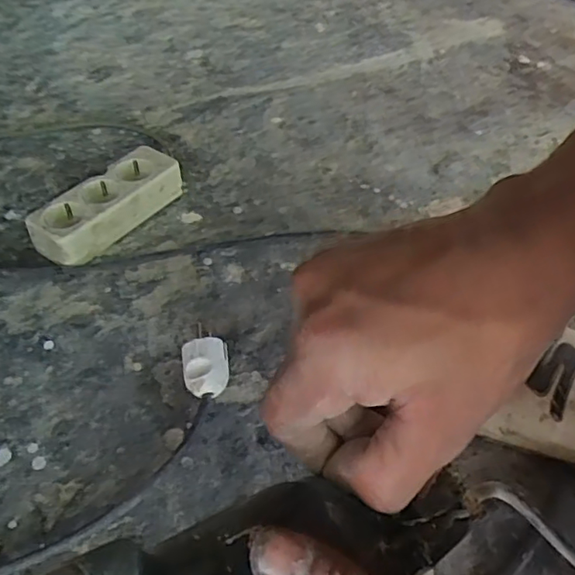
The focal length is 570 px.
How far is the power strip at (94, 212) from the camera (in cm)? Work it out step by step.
Edges: (37, 251), (178, 163)
Actual size ≈ 16.5 cm
Size in pixels = √((178 - 37)² + (251 - 163)²) = 166 px
Depth = focal length × actual size / size in pixels = 570 × 16.5 / 166 = 56.7 cm
